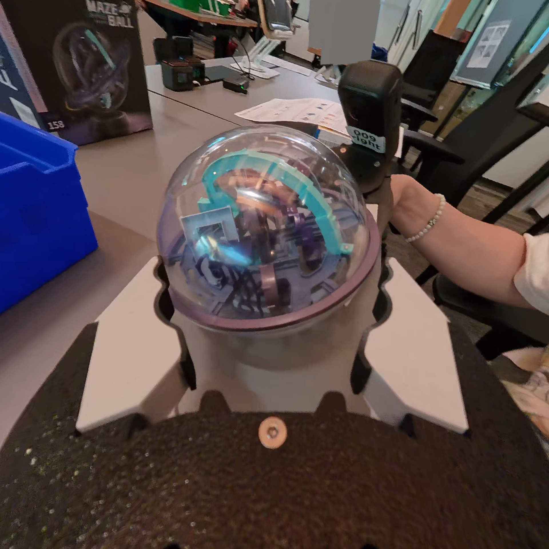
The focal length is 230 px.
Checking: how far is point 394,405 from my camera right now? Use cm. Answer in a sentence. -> From the lens, point 394,405 is about 6.0 centimeters away.
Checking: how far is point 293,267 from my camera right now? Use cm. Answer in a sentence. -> From the lens, point 293,267 is about 10.8 centimeters away.
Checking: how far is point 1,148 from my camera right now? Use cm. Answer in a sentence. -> From the lens, point 1,148 is about 19.5 centimeters away.
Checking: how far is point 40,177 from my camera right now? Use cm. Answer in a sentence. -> From the lens, point 40,177 is about 15.9 centimeters away.
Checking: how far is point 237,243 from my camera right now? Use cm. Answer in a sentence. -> From the lens, point 237,243 is about 10.7 centimeters away.
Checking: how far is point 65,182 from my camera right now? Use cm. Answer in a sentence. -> From the lens, point 65,182 is about 17.6 centimeters away.
